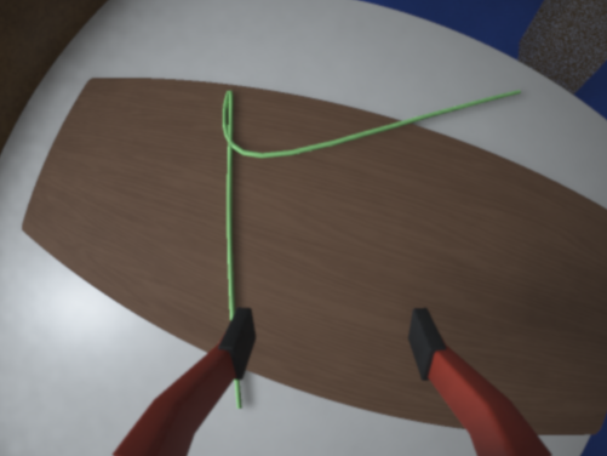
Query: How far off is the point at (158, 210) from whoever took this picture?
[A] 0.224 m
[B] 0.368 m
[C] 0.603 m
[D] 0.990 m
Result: [A]
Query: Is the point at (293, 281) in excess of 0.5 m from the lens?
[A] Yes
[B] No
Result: [B]
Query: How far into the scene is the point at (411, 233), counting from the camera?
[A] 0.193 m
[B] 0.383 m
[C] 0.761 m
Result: [A]
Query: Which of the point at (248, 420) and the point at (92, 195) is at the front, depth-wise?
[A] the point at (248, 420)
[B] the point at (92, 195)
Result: [A]
